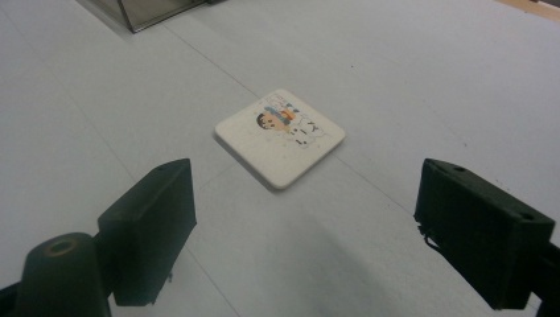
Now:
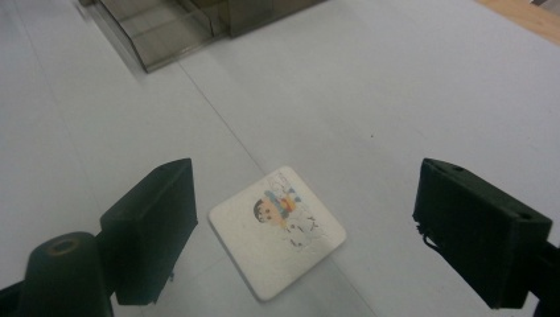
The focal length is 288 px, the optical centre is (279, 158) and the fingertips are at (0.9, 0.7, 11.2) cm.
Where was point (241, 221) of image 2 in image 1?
[246, 130]
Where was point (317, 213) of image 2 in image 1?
[316, 119]
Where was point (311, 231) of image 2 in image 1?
[312, 132]
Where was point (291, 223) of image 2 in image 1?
[293, 128]
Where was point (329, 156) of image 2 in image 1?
[317, 82]
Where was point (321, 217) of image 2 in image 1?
[320, 121]
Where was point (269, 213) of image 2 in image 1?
[271, 122]
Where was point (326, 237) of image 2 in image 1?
[328, 135]
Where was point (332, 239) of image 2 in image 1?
[333, 137]
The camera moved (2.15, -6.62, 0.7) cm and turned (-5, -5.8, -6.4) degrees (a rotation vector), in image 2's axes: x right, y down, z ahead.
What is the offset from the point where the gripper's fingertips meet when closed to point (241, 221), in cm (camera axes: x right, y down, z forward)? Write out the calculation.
Same point in image 1: (246, 130)
Lens distortion: small
With the camera's turn undone = (246, 130) rotated by (5, 5.8, 6.4) degrees = (280, 103)
Disparity in y = 103 - 221 = -118 px
Pixels from centre = 103 - 158 = -55 px
Depth = (focal length × move down - pixels from centre × move ahead) / disparity = (288 × (-6.62) - (-55) × 0.7) / (-118) = (-1906.56 - (-38.5)) / (-118) = -1868.06 / (-118) = 15.8 cm
Right of the camera = (x - centre x) × depth / focal length = (241 - 279) × 15.8 / 288 = -2.1 cm
Down from the camera = (y - centre y) × depth / focal length = (221 - 158) × 15.8 / 288 = 3.5 cm
Offset = (right, down, depth) - fingertips = (-2.1, 3.5, 15.8) - (0.9, 0.7, 11.2) = (-3.0, 2.8, 4.6) cm
Between the fingers? no
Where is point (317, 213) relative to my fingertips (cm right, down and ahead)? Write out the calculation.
Same point in image 1: (316, 119)
Lens distortion: small
With the camera's turn undone = (316, 119) rotated by (5, 5.8, 6.4) degrees = (353, 98)
Disparity in y = 98 - 213 = -115 px
Pixels from centre = 98 - 158 = -60 px
Depth = (focal length × move down - pixels from centre × move ahead) / disparity = (288 × (-6.62) - (-60) × 0.7) / (-115) = (-1906.56 - (-42)) / (-115) = -1864.56 / (-115) = 16.2 cm
Right of the camera = (x - centre x) × depth / focal length = (317 - 279) × 16.2 / 288 = 2.1 cm
Down from the camera = (y - centre y) × depth / focal length = (213 - 158) × 16.2 / 288 = 3.1 cm
Offset = (right, down, depth) - fingertips = (2.1, 3.1, 16.2) - (0.9, 0.7, 11.2) = (1.2, 2.4, 5.0) cm
Between the fingers? no
